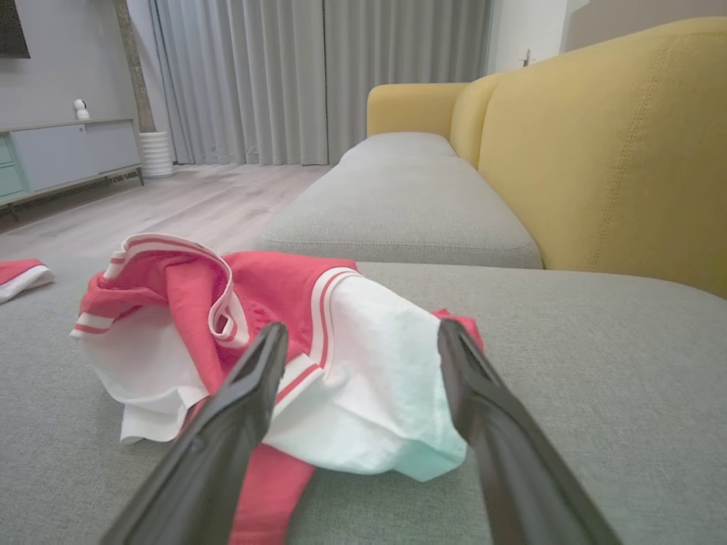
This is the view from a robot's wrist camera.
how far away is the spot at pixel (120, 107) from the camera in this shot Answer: about 123.5in
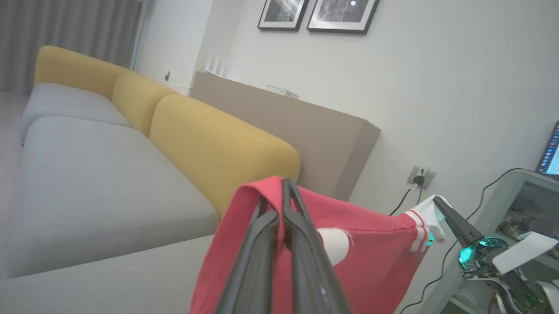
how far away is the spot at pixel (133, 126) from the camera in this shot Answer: about 66.5in
